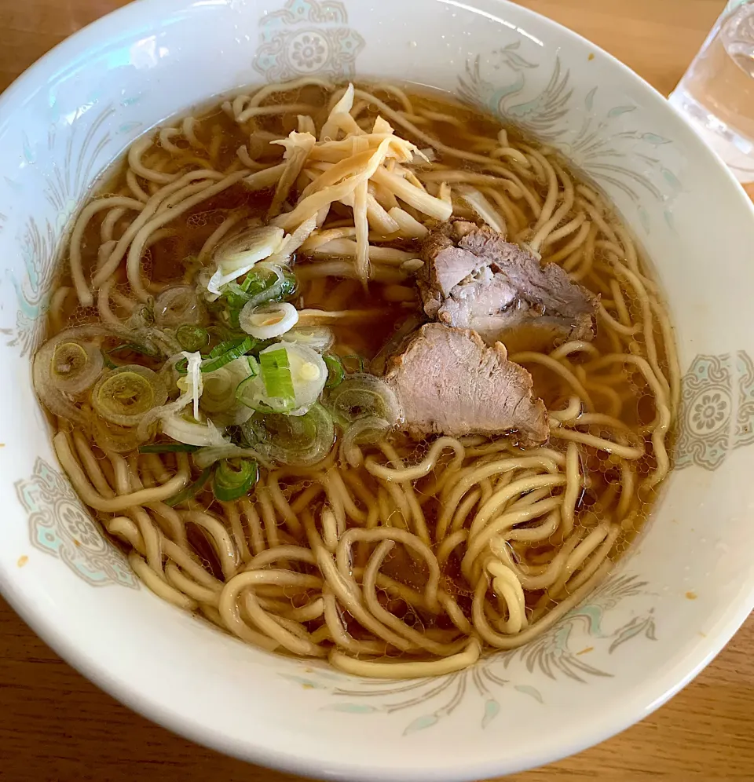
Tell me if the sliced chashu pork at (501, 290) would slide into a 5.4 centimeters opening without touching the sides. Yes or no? Yes.
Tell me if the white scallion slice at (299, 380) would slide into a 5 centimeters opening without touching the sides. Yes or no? Yes.
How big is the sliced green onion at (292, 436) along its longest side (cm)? Around 2.3 centimeters, longest side.
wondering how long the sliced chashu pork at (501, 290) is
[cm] around 5.4 centimeters
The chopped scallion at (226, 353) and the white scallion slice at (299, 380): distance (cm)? Around 1.9 centimeters, point to point.
